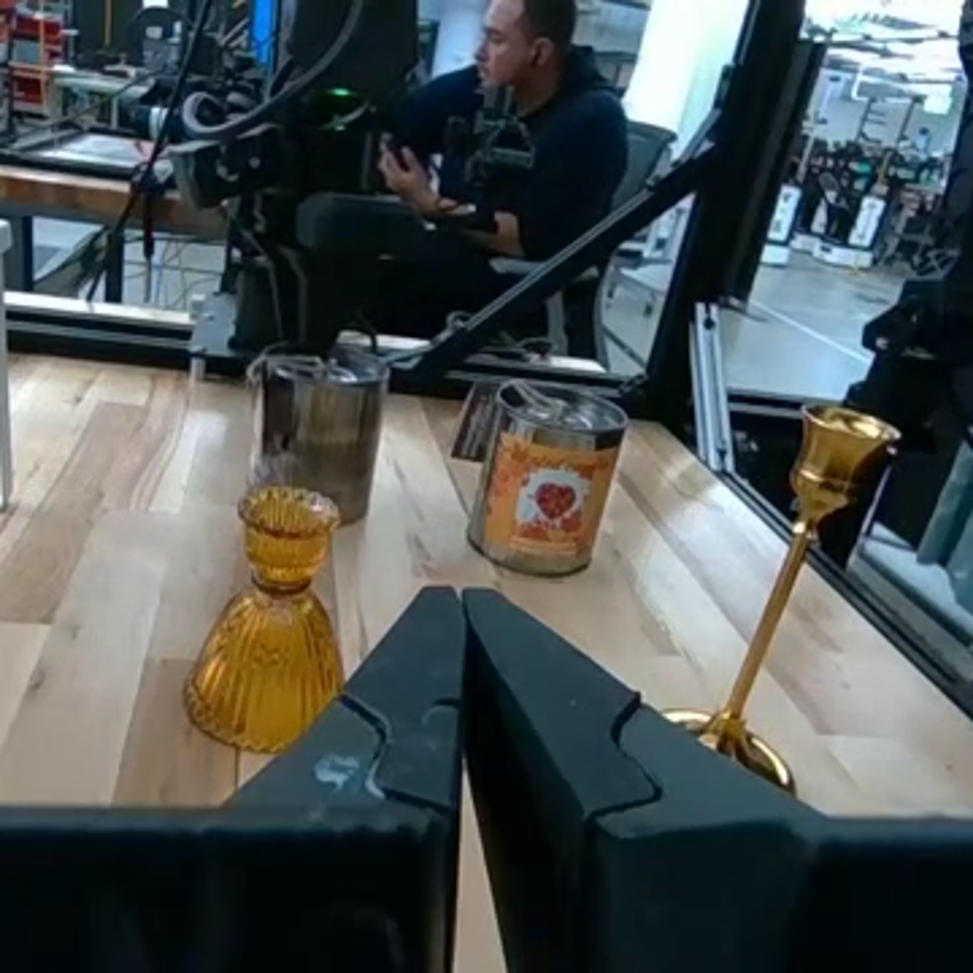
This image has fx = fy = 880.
Straight-line distance, gripper fingertips to the orange label located at (547, 477)? [m] -> 0.387 m
What's the remaining forward stroke to the gold candle stick holder located at (847, 436)? [m] -> 0.192 m
Which side of the fingers is the gold candle stick holder located at (847, 436) on, and how far over? [m] -> Right: 0.149 m
